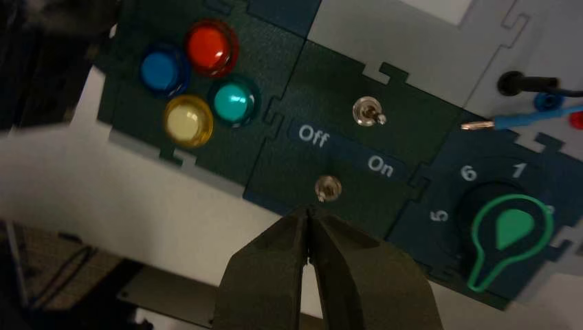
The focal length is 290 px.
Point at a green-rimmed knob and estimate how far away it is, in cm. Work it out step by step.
Position in the image: (507, 223)
Opposite edges: (469, 191), (518, 261)
Apparent size = √((518 − 469)² + (261 − 191)²) = 85 px
Real size ≈ 4.7 cm
Depth = focal length × real size / apparent size = 290 × 4.7 / 85 = 16.0 cm
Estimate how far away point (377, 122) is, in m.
0.176
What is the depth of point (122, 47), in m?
0.180
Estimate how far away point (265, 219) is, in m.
0.286
